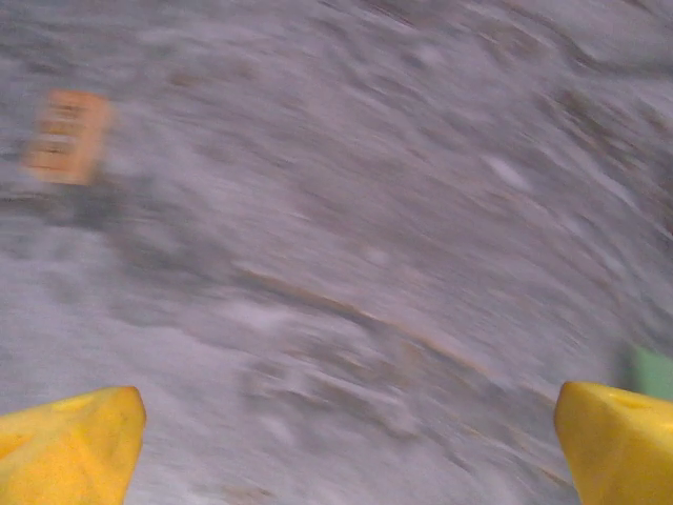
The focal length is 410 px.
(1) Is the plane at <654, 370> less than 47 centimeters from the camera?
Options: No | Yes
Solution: Yes
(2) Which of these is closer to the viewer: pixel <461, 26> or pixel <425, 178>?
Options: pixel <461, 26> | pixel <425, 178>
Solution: pixel <425, 178>
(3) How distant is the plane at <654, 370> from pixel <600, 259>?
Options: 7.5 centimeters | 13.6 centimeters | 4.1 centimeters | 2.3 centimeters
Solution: 7.5 centimeters
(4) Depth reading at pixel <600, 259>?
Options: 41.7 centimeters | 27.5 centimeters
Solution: 27.5 centimeters
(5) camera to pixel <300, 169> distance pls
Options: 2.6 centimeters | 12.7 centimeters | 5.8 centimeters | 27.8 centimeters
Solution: 27.8 centimeters
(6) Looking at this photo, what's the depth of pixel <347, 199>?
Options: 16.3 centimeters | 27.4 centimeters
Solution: 27.4 centimeters
